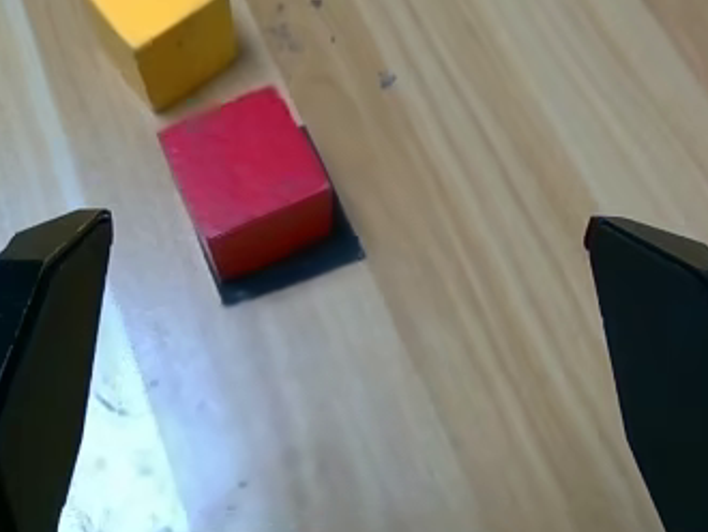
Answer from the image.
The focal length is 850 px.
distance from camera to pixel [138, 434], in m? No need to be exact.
0.26 m

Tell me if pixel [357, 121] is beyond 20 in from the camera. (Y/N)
N

